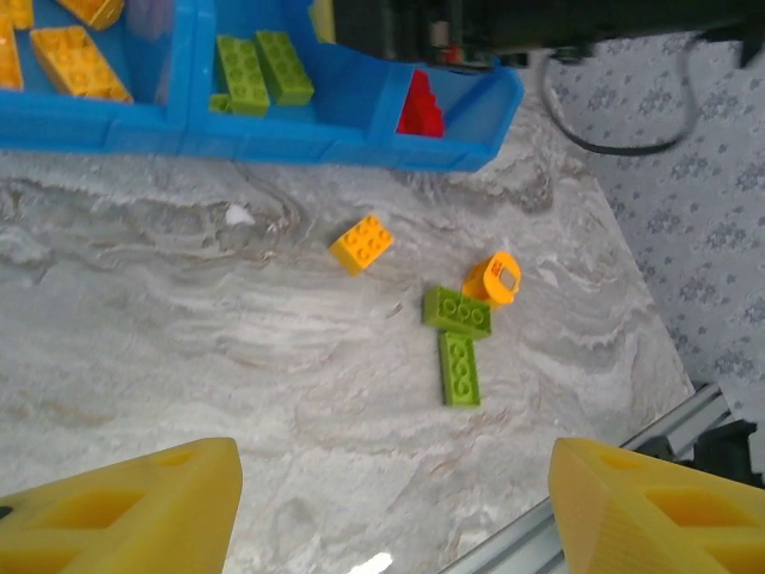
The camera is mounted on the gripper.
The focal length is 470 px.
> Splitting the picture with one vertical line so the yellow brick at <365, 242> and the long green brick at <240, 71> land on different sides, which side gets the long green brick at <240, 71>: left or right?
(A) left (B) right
A
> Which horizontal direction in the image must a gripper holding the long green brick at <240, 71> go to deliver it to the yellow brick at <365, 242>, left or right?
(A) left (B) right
B
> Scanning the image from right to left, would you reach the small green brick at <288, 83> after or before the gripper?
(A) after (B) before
A
